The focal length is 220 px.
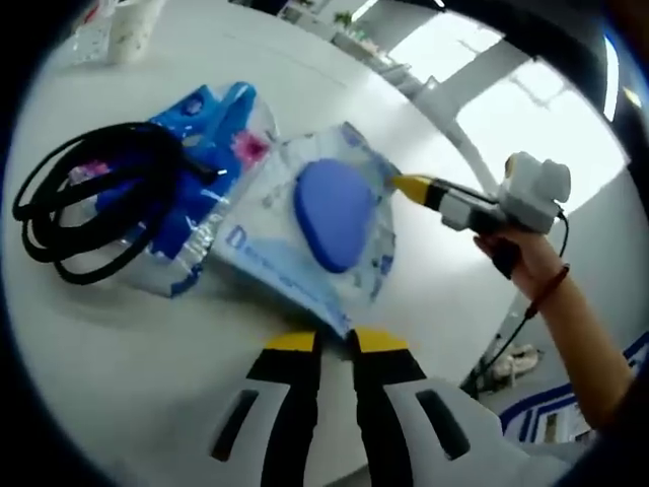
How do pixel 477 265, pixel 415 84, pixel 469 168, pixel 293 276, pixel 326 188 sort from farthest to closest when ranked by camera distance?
pixel 415 84 → pixel 469 168 → pixel 477 265 → pixel 326 188 → pixel 293 276

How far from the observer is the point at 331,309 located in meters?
0.115

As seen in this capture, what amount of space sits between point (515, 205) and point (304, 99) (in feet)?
0.892

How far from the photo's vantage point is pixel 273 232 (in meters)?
0.115

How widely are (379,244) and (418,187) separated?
0.082m

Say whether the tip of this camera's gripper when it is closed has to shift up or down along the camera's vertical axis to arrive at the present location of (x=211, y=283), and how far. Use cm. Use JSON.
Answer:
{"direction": "up", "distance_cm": 2.7}

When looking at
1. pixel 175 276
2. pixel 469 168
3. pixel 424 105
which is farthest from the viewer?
pixel 469 168

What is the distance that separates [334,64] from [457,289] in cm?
60.4

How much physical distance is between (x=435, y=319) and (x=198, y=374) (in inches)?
8.60

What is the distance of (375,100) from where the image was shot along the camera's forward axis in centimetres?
46.1

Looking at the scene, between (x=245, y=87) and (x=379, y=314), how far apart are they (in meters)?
0.188

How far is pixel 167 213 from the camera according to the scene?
75 millimetres

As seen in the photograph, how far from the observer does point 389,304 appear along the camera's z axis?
0.554ft

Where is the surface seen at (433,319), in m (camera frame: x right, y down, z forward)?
(0.106, 0.086, 0.200)

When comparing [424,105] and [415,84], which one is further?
[415,84]

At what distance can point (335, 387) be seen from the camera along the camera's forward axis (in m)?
0.108

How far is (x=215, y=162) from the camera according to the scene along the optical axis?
0.110m

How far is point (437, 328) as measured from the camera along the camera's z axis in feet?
0.650

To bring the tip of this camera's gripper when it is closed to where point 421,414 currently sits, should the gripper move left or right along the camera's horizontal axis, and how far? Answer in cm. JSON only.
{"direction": "right", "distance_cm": 2.9}

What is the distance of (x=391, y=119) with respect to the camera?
458 mm

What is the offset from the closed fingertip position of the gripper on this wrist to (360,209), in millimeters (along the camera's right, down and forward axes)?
(25, -74, 51)

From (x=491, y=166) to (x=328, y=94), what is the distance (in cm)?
230.9

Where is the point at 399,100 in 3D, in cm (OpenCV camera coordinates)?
(27.0, -56.3, 72.7)

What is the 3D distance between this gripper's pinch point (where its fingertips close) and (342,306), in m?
0.013

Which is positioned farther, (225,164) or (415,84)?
(415,84)

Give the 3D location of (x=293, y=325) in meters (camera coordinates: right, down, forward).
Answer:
(-0.022, 0.049, 0.114)

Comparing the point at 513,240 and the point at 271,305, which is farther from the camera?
the point at 513,240
